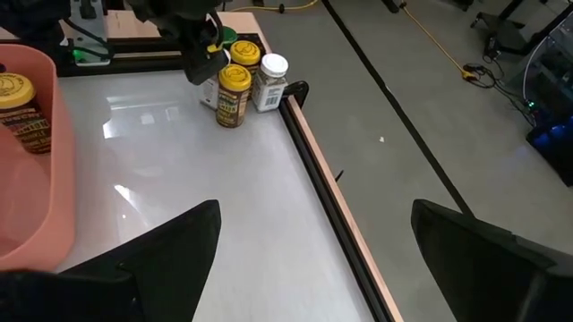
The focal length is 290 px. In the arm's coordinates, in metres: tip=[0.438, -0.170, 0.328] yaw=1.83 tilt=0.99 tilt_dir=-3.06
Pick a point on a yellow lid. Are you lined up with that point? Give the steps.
Yellow lid: at (16, 88)
Going straight down, the gripper lands at: (231, 318)
Offset right in the image ≈ -0.286 m
Offset up in the image ≈ 0.213 m
Image right, in the arm's axes = (cos(yaw), sin(yaw)) = (cos(1.83), sin(1.83)) = (-0.256, 0.967)
Image up, in the arm's axes = (-sin(yaw), cos(yaw)) = (-0.967, -0.256)
Move = offset right × image right + offset up × image up = -0.286 × (-0.256, 0.967) + 0.213 × (-0.967, -0.256) = (-0.133, -0.331) m
Goal = tip + move = (0.438, -0.170) + (-0.133, -0.331) = (0.305, -0.501) m
Distance to move = √((-0.133)² + (-0.331)²) = 0.357 m
Lined up (within 0.02 m)? 0.357 ≥ 0.02, so no
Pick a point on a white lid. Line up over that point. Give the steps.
White lid: at (273, 63)
Going straight down, the gripper lands at: (231, 318)
Offset right in the image ≈ 0.016 m
Offset up in the image ≈ 0.364 m
Image right, in the arm's axes = (cos(yaw), sin(yaw)) = (cos(1.83), sin(1.83)) = (-0.256, 0.967)
Image up, in the arm's axes = (-sin(yaw), cos(yaw)) = (-0.967, -0.256)
Move = offset right × image right + offset up × image up = 0.016 × (-0.256, 0.967) + 0.364 × (-0.967, -0.256) = (-0.356, -0.078) m
Goal = tip + move = (0.438, -0.170) + (-0.356, -0.078) = (0.082, -0.248) m
Distance to move = √((-0.356)² + (-0.078)²) = 0.364 m
Lined up already (within 0.02 m)? 0.364 ≥ 0.02, so no
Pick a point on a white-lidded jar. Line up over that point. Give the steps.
White-lidded jar: at (269, 85)
Going straight down, the gripper lands at: (231, 318)
Offset right in the image ≈ 0.017 m
Offset up in the image ≈ 0.349 m
Image right, in the arm's axes = (cos(yaw), sin(yaw)) = (cos(1.83), sin(1.83)) = (-0.256, 0.967)
Image up, in the arm's axes = (-sin(yaw), cos(yaw)) = (-0.967, -0.256)
Move = offset right × image right + offset up × image up = 0.017 × (-0.256, 0.967) + 0.349 × (-0.967, -0.256) = (-0.342, -0.073) m
Goal = tip + move = (0.438, -0.170) + (-0.342, -0.073) = (0.096, -0.243) m
Distance to move = √((-0.342)² + (-0.073)²) = 0.350 m
Lined up already (within 0.02 m)? 0.350 ≥ 0.02, so no
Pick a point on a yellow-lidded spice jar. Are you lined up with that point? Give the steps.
Yellow-lidded spice jar: at (22, 119)
Going straight down, the gripper lands at: (231, 318)
Offset right in the image ≈ -0.289 m
Offset up in the image ≈ 0.199 m
Image right, in the arm's axes = (cos(yaw), sin(yaw)) = (cos(1.83), sin(1.83)) = (-0.256, 0.967)
Image up, in the arm's axes = (-sin(yaw), cos(yaw)) = (-0.967, -0.256)
Move = offset right × image right + offset up × image up = -0.289 × (-0.256, 0.967) + 0.199 × (-0.967, -0.256) = (-0.118, -0.330) m
Goal = tip + move = (0.438, -0.170) + (-0.118, -0.330) = (0.320, -0.500) m
Distance to move = √((-0.118)² + (-0.330)²) = 0.350 m
Lined up (within 0.02 m)? 0.350 ≥ 0.02, so no
